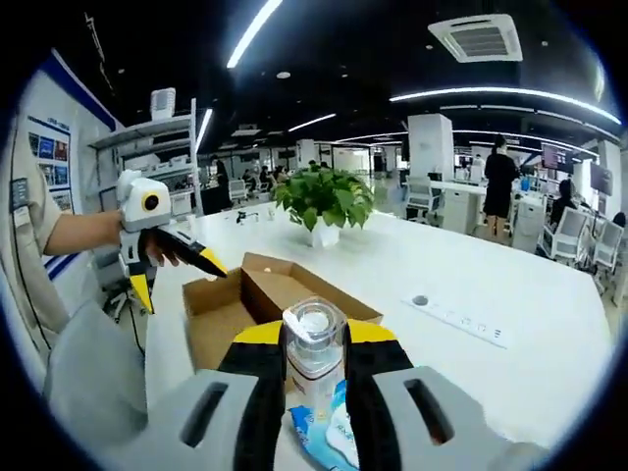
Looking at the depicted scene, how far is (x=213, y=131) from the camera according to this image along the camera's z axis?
5185 mm

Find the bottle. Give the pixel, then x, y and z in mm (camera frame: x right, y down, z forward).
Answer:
(314, 343), at (0, 55, 91)

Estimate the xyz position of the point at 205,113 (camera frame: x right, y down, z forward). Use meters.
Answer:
(-2.350, -2.548, 3.456)

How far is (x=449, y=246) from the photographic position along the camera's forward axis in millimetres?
677

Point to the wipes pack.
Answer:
[328, 431]

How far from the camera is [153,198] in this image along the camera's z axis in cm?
20.8

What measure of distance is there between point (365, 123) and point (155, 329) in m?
6.158

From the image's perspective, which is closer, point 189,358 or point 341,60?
point 189,358

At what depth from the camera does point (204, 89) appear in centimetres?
259.7

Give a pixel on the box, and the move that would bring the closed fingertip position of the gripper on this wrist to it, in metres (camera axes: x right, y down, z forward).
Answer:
[260,298], offset (-0.118, 0.076, 0.253)

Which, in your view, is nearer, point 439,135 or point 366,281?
point 366,281

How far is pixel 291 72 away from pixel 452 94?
3.358 metres

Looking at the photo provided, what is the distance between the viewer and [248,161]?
5865 mm

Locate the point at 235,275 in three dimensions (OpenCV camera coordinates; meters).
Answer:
(-0.187, 0.101, 0.451)

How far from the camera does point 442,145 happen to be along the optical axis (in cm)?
422.6

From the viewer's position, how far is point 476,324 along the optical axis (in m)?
0.303

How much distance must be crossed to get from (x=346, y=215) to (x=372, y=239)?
184mm

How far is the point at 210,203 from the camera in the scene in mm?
2622

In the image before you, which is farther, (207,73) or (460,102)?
(460,102)

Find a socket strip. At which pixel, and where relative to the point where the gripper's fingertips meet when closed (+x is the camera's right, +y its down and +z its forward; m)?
(457, 317), offset (0.296, 0.129, 0.212)

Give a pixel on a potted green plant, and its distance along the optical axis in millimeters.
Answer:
(318, 202), 686 millimeters

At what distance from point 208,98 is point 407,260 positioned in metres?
4.236
